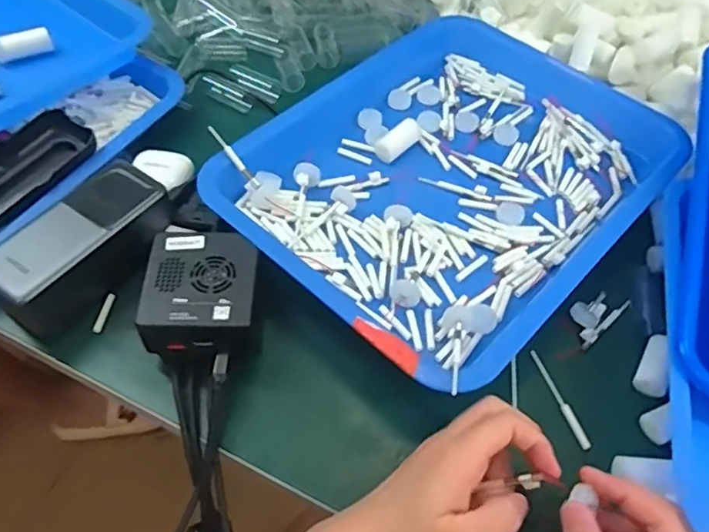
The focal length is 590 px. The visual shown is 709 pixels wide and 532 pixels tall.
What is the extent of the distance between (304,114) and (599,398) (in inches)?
12.37

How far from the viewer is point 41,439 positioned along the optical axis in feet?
3.37

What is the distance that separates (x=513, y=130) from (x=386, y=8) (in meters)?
0.22

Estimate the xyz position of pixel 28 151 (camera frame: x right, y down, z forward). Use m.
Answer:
(-0.259, -0.091, 0.473)

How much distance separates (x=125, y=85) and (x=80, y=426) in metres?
0.73

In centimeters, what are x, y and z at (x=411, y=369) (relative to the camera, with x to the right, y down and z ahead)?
(3.4, 6.2, 35.0)

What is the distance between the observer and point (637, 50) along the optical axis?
57.3 cm

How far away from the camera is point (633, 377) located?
399mm

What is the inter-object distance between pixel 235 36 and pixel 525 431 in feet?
1.56

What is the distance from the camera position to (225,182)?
44.8 cm

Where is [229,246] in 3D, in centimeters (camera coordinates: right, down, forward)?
(-8.5, -1.3, 40.3)

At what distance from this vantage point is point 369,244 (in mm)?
437

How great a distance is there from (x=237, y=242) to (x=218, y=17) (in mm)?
332

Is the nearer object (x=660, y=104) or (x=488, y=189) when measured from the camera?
(x=488, y=189)

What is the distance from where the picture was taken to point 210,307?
0.37 meters

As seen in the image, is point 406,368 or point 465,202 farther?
point 465,202

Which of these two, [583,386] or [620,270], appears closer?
[583,386]

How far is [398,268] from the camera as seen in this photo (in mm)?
426

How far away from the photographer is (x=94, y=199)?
420mm

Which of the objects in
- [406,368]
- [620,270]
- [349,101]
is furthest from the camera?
[349,101]

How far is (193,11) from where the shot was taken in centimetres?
60.9

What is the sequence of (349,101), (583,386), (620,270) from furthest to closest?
(349,101), (620,270), (583,386)

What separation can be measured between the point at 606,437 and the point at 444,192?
21.4cm
